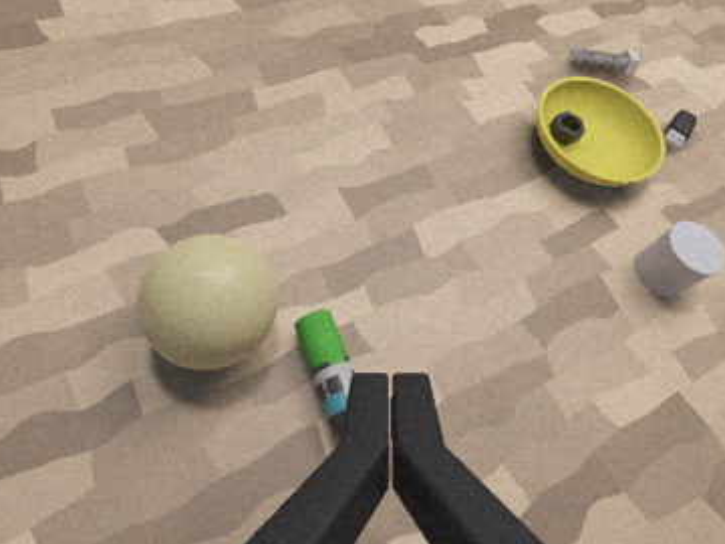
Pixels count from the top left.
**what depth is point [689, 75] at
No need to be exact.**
Point [689, 75] sits about 38 cm away.

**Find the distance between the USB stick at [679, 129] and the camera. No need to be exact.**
Roughly 34 cm.

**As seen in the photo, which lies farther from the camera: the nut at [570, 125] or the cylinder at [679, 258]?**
The nut is more distant.

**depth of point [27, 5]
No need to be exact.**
That's 31 cm.

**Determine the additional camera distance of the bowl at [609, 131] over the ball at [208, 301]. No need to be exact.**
14 cm behind.

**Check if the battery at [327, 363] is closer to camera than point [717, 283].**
yes

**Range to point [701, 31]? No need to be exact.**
Looks like 41 cm.

